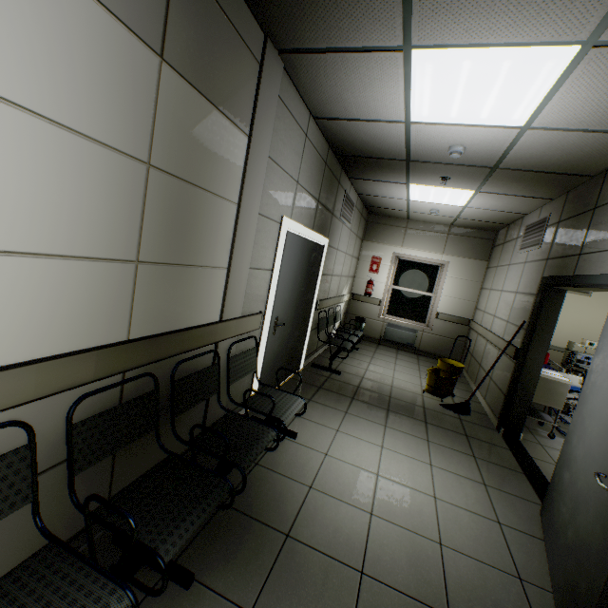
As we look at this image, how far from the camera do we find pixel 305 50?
2260mm

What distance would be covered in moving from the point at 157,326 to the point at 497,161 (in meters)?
3.89

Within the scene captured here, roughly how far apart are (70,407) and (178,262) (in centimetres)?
93

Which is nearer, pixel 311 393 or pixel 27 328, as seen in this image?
pixel 27 328

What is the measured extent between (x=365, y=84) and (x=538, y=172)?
7.99ft

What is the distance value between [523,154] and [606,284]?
1502 mm

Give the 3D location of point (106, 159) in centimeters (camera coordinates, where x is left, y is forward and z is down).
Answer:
(87, 135, -64)

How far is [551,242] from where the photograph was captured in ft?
13.2

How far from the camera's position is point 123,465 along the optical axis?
6.10 ft

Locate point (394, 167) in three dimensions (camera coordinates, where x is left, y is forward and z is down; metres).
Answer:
(-1.27, 4.24, -1.90)

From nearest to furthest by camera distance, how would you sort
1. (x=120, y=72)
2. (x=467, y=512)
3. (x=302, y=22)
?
(x=120, y=72)
(x=302, y=22)
(x=467, y=512)

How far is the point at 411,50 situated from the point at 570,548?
334 cm

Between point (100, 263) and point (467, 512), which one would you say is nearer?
point (100, 263)

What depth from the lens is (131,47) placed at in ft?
4.38

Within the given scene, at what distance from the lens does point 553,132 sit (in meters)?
2.65

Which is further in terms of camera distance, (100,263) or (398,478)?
(398,478)

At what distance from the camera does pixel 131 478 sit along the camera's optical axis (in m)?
1.96

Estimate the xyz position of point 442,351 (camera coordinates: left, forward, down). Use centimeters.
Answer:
(-348, 764, 118)

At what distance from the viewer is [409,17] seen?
1798 mm

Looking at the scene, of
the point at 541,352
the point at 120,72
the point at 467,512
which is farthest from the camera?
the point at 541,352

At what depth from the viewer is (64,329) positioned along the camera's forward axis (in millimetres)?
1343

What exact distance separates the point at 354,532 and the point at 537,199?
15.9 ft

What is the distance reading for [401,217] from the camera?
7.50 metres
